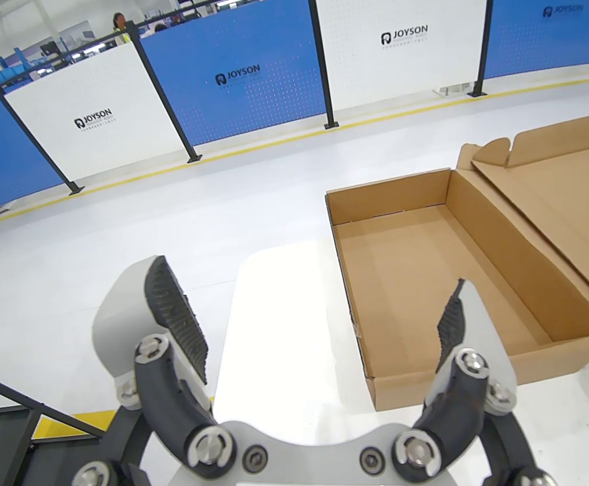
Which has the larger depth value, the point at column 58, row 349 or the point at column 504, row 306? Tell me briefly.
=> That would be the point at column 58, row 349.
Which has the larger depth value, the point at column 328, row 108 or the white table @ column 286, row 354? Tell me briefly.
=> That would be the point at column 328, row 108.
Which has the larger depth value, the point at column 497, row 427 or the point at column 417, row 18? Tell me briefly.
=> That would be the point at column 417, row 18.
Which has the larger depth value, the point at column 55, row 254 or the point at column 266, row 46? Tell me briefly.
=> That would be the point at column 266, row 46.
If you stretched a string from the point at column 504, row 306 straight to the white table @ column 286, row 354, how long would it be? Tell me briefly.
=> ~27 cm
